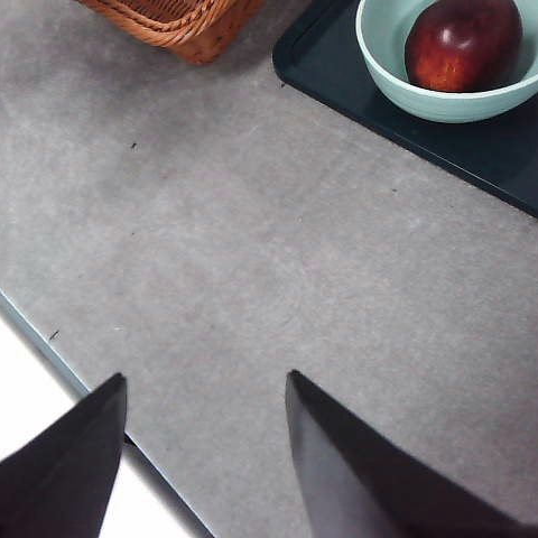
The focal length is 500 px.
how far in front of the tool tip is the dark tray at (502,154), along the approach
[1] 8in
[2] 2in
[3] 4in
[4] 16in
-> 1
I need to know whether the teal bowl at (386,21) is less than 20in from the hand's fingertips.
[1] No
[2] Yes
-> 2
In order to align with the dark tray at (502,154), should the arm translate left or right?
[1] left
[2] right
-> 2
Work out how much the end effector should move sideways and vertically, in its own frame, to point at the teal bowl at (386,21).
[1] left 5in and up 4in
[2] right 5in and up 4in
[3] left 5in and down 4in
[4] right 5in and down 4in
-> 2
